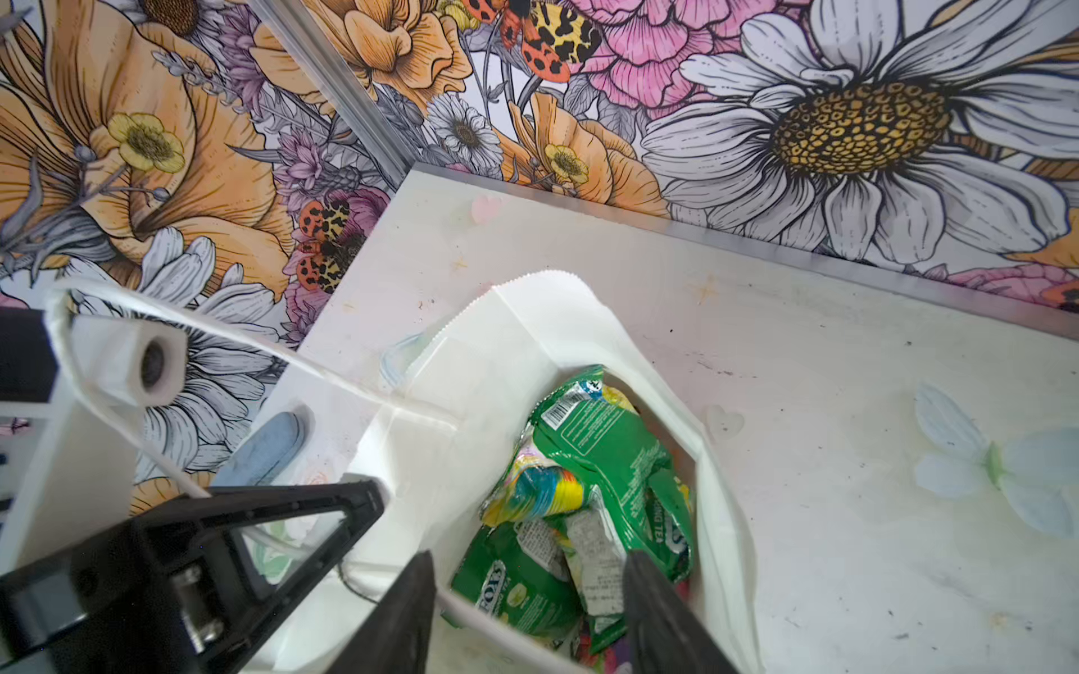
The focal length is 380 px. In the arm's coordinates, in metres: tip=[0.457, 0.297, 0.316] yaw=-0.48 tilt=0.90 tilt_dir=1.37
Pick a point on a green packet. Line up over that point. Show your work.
Green packet: at (511, 577)
Where the gripper would land: (616, 541)
Error right in the image ≈ -0.081 m
Error up in the image ≈ -0.025 m
Image right, in the arm's axes = (cos(yaw), sin(yaw)) = (cos(-0.48), sin(-0.48)) = (0.887, -0.462)
Image up, in the arm's axes = (-sin(yaw), cos(yaw)) = (0.462, 0.887)
Move = error right × image right + error up × image up = -0.081 × (0.887, -0.462) + (-0.025) × (0.462, 0.887) = (-0.083, 0.015) m
New position = tip + move = (0.457, 0.297) + (-0.083, 0.015) = (0.374, 0.312) m
Distance to move = √((-0.083)² + 0.015²) = 0.084 m
Lined up before the move (within 0.02 m)? 0.084 ≥ 0.02, so no
